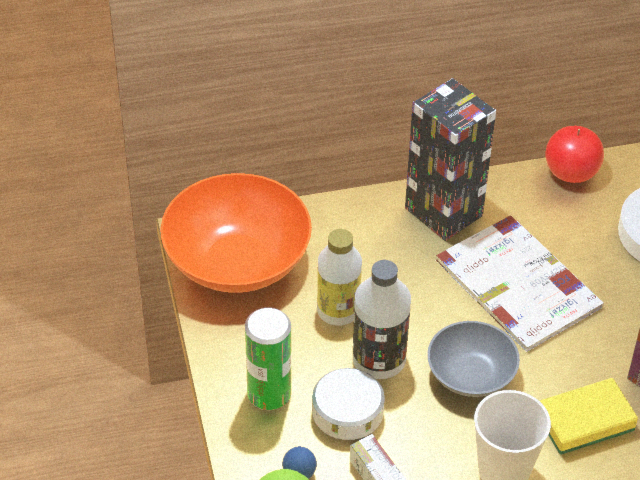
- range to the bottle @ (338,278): 6 ft
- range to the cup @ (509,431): 6 ft
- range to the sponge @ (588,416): 6 ft
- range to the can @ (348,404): 6 ft
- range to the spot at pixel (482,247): 7 ft
